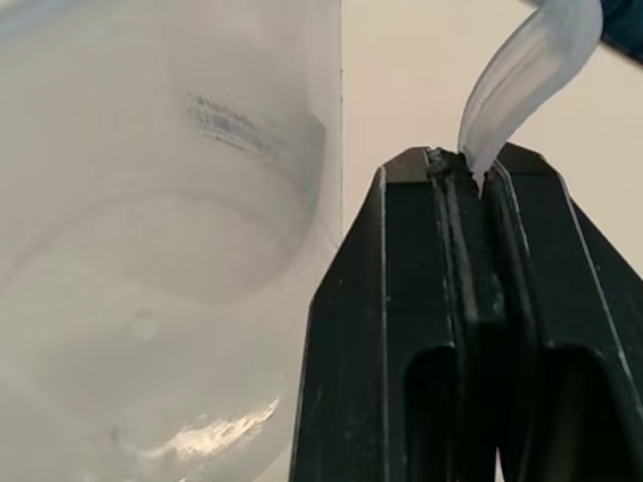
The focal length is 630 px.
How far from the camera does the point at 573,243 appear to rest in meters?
0.06

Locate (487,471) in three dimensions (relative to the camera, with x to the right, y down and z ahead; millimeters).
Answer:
(16, 22, 61)

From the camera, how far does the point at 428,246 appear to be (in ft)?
0.20

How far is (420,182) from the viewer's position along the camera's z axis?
0.226 ft

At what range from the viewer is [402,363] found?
55mm

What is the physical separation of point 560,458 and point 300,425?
0.96 inches

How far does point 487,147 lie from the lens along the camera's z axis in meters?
0.07

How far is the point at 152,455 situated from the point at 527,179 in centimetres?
9.2

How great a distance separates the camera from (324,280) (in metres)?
0.06

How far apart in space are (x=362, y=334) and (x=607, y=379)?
0.02m

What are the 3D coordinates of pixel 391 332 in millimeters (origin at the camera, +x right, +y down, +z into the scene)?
(6, 8, 57)

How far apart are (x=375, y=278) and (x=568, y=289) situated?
0.02m

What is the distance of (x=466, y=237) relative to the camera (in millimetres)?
64

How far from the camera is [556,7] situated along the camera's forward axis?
6.4cm

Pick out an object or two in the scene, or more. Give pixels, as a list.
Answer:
- clear cup (90, 209)
